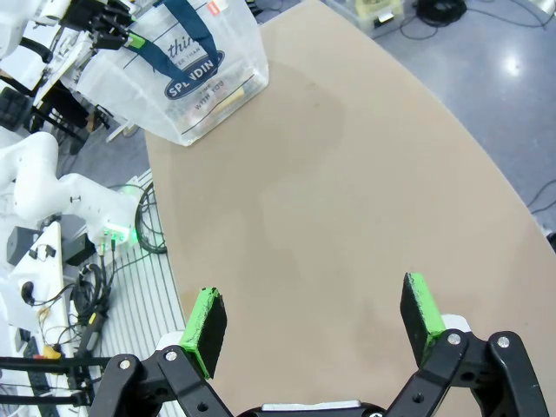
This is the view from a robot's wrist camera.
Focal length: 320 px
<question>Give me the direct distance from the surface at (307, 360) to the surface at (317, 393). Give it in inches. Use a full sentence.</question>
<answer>The straight-line distance between the surface at (307, 360) and the surface at (317, 393) is 2.0in.</answer>
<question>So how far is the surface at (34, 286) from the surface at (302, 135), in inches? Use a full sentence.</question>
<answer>Measured point to point, the surface at (34, 286) and the surface at (302, 135) are 32.2in apart.</answer>
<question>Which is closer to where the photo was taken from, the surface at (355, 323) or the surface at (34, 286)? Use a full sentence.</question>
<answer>In the comparison between the surface at (355, 323) and the surface at (34, 286), the closer to the camera is the surface at (355, 323).</answer>
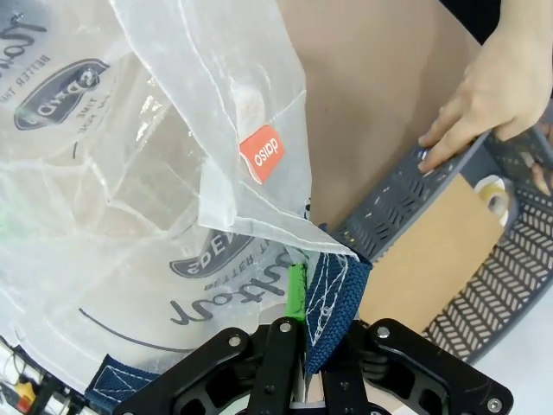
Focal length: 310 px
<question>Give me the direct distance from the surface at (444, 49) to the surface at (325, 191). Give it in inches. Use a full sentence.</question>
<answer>The straight-line distance between the surface at (444, 49) and the surface at (325, 191) is 8.9in.</answer>
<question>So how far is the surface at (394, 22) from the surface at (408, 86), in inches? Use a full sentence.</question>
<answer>Measured point to point, the surface at (394, 22) and the surface at (408, 86) are 3.1in apart.</answer>
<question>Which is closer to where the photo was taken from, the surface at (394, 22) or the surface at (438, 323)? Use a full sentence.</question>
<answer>In the comparison between the surface at (394, 22) and the surface at (438, 323), the closer to the camera is the surface at (394, 22).</answer>
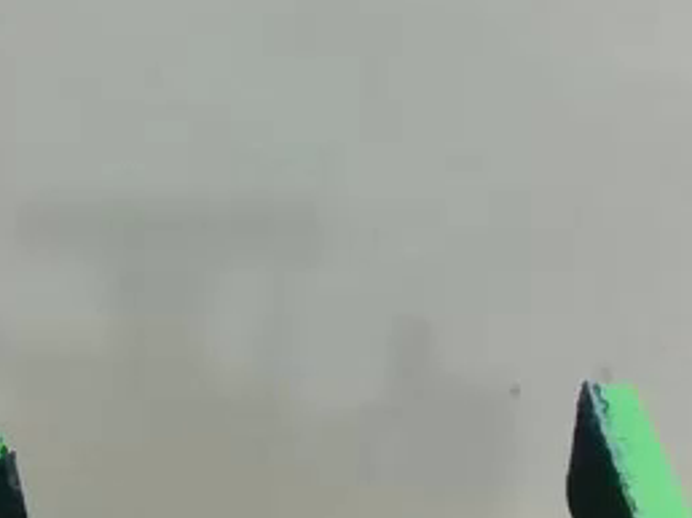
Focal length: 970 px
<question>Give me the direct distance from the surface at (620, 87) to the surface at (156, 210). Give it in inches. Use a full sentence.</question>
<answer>The straight-line distance between the surface at (620, 87) and the surface at (156, 210) is 5.3in.</answer>
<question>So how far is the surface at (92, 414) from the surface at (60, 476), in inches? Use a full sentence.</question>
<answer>Measured point to point, the surface at (92, 414) and the surface at (60, 476) are 0.7in apart.</answer>
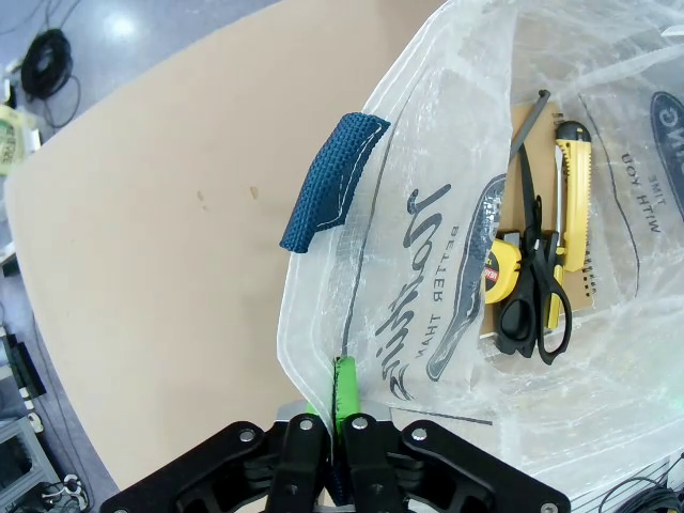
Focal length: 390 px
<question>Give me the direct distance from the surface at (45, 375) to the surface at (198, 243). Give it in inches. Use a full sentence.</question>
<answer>The straight-line distance between the surface at (45, 375) and the surface at (198, 243) is 57.3in.</answer>
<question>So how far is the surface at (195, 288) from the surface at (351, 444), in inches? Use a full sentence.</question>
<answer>Measured point to point, the surface at (195, 288) and the surface at (351, 444) are 12.6in apart.</answer>
